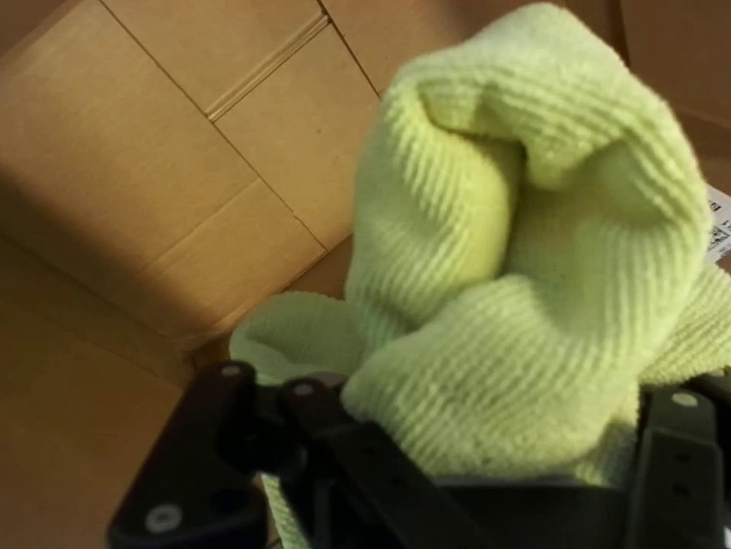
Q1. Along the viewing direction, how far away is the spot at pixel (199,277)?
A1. around 49.6 cm

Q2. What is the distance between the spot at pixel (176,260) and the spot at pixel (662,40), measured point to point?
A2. around 40.9 cm

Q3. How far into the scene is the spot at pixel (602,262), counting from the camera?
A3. around 9.1 cm

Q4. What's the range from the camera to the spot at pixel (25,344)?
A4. around 34.8 cm

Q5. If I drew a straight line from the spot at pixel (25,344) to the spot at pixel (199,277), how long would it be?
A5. around 16.8 cm

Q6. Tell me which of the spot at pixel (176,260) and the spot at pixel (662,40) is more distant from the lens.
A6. the spot at pixel (176,260)

